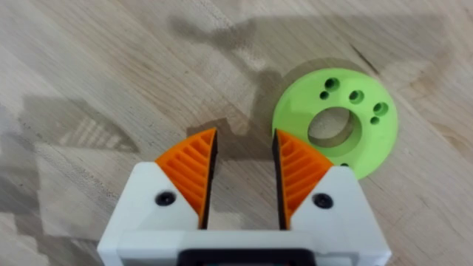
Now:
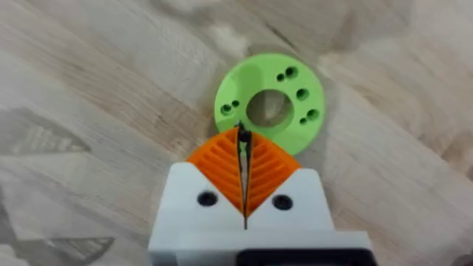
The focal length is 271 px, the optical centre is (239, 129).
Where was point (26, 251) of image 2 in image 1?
[50, 247]
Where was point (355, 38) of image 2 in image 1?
[447, 72]
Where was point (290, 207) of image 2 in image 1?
on the gripper
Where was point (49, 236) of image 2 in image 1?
[76, 235]
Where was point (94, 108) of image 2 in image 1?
[153, 109]
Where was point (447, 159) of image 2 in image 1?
out of view
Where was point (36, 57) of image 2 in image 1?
[105, 49]
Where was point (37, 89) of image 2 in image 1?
[98, 81]
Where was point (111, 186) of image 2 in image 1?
hidden
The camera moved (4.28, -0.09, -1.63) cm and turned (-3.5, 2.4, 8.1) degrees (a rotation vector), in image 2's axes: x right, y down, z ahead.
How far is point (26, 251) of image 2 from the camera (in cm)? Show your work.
Same point in image 1: (50, 247)
Lens distortion: small
Without the rotation = (50, 247) rotated by (3.5, -2.4, -8.1) degrees = (56, 257)
Parallax in x = 56 - 26 = 30 px
Pixels from centre = 56 - 239 = -183 px
Depth = (focal length × move right - pixels from centre × move ahead) / parallax = (271 × 4.28 - (-183) × (-1.63)) / 30 = (1159.88 - 298.29) / 30 = 861.59 / 30 = 28.7 cm
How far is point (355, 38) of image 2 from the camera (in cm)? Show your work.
Same point in image 1: (447, 72)
Lens distortion: small
Without the rotation = (447, 72) rotated by (3.5, -2.4, -8.1) degrees = (422, 29)
Parallax in x = 422 - 355 = 67 px
Pixels from centre = 422 - 239 = 183 px
Depth = (focal length × move right - pixels from centre × move ahead) / parallax = (271 × 4.28 - 183 × (-1.63)) / 67 = (1159.88 - (-298.29)) / 67 = 1458.17 / 67 = 21.8 cm
